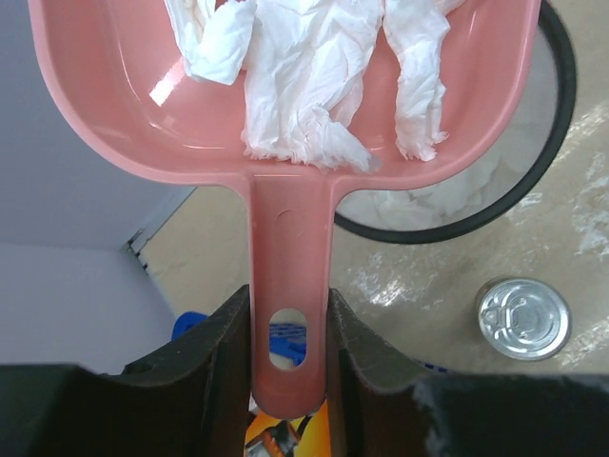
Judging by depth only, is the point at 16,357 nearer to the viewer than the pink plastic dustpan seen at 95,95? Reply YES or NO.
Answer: NO
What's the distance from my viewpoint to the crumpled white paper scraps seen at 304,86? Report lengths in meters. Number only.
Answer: 0.127
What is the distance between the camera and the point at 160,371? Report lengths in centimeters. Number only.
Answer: 6.8
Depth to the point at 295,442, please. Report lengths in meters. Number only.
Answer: 0.326
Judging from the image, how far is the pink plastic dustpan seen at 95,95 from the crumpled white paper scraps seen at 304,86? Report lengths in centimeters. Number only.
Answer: 6.7
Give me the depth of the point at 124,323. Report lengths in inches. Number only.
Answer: 22.0
